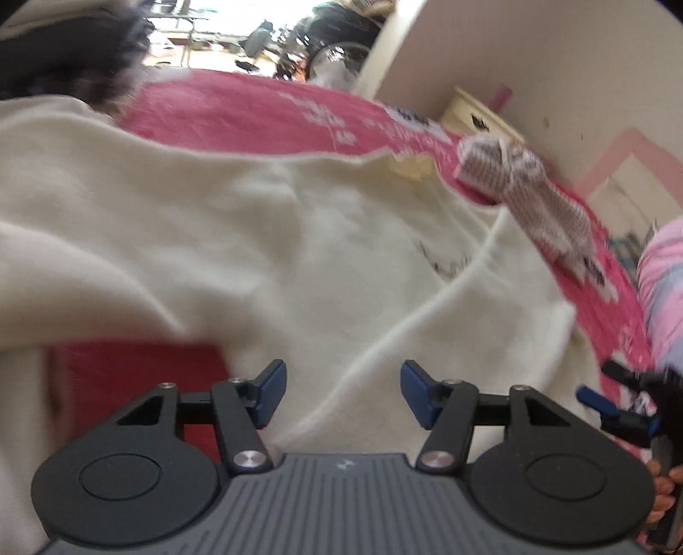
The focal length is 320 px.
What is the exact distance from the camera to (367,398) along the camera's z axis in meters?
0.187

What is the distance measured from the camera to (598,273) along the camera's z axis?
2.090 feet

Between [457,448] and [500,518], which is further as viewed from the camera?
[457,448]

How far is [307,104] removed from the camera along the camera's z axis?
478mm

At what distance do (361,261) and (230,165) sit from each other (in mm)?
146

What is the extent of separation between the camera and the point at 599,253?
774 millimetres

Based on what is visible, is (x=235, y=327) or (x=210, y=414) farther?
(x=235, y=327)

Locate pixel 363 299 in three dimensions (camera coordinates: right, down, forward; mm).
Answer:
(14, 6, 243)

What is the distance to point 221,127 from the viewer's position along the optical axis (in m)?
0.343

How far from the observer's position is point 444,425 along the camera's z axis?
0.073 meters

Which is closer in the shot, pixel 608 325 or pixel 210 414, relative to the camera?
pixel 210 414

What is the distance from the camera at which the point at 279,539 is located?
0.039m

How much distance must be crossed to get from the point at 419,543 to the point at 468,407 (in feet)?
0.164

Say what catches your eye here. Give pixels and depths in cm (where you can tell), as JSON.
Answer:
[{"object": "cream sweater", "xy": [256, 239], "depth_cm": 23.5}, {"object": "pink-and-blue striped sleeve", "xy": [662, 290]}, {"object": "small folded striped cloth", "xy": [525, 192], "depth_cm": 52.1}, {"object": "pink printed bedspread", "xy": [265, 115], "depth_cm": 40.0}]

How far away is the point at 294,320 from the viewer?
20.4cm

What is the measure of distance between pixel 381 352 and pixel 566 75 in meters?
1.892

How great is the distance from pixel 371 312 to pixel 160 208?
17.0 centimetres

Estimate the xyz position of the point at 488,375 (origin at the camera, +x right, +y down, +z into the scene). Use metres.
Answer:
(0.119, 0.070, 0.239)
